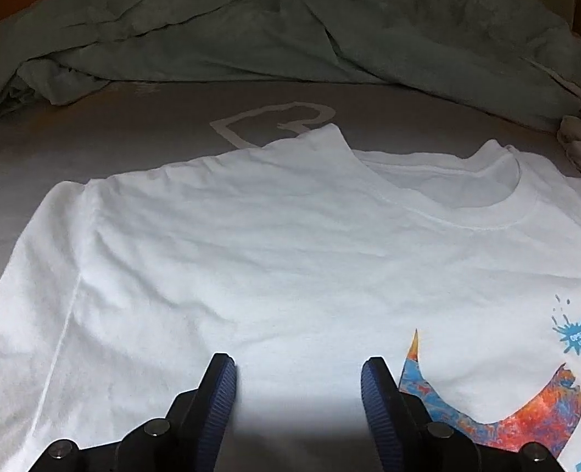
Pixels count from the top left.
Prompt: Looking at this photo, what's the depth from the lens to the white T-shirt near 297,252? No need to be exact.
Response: 0.16m

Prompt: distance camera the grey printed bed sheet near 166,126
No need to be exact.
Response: 0.29m

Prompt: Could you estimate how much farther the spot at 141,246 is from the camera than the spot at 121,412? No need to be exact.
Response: 0.06m

